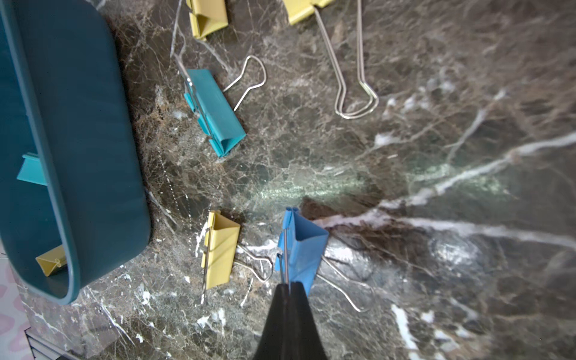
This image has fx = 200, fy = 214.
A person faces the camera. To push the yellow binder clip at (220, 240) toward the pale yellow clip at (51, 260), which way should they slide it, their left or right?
right

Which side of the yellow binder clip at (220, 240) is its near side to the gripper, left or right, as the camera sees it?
right

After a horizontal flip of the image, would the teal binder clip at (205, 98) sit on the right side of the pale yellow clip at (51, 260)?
no

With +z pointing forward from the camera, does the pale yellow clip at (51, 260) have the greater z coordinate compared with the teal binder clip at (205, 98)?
yes

